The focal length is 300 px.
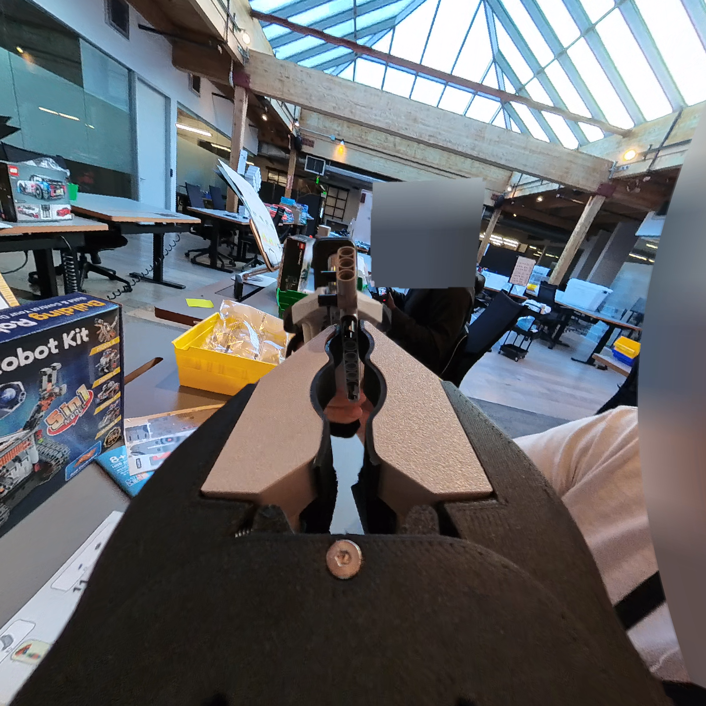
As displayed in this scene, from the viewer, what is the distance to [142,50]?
4677mm

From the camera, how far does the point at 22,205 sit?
148.2 centimetres

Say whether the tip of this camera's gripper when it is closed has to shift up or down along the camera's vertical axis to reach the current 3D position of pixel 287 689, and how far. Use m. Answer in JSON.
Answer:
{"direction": "down", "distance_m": 0.057}

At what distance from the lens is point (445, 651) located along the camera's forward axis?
0.04 meters

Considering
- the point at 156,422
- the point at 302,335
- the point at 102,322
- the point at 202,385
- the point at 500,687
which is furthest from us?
the point at 202,385

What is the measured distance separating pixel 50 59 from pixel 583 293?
803.6 centimetres

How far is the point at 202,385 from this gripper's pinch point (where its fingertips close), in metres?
0.57

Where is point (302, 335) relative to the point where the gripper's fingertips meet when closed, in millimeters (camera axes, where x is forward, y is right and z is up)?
(78, -39, -1)

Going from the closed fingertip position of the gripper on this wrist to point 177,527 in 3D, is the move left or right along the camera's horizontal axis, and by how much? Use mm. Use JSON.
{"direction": "left", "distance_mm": 34}

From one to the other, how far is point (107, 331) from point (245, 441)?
1.350ft

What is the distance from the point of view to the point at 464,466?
69mm

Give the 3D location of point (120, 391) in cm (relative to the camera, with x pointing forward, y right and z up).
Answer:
(43.0, -33.8, -5.6)

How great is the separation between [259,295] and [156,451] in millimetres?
885

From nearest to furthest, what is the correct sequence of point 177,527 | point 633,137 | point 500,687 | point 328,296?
point 500,687
point 177,527
point 328,296
point 633,137

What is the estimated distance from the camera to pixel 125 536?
0.06m

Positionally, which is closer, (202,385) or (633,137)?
(202,385)

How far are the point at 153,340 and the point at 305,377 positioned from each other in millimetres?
824

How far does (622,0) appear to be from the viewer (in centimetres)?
382.9

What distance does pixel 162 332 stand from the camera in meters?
0.81

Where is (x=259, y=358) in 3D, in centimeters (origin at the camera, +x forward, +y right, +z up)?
(66.9, -21.2, -1.2)

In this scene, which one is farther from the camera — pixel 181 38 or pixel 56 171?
pixel 181 38

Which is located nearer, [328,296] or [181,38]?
[328,296]

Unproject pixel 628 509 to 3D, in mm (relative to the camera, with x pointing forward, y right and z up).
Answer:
(285, 265, -150)

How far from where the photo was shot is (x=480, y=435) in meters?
0.08

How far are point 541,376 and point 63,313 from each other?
4.24 metres

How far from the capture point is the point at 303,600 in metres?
0.04

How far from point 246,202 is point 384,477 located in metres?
1.44
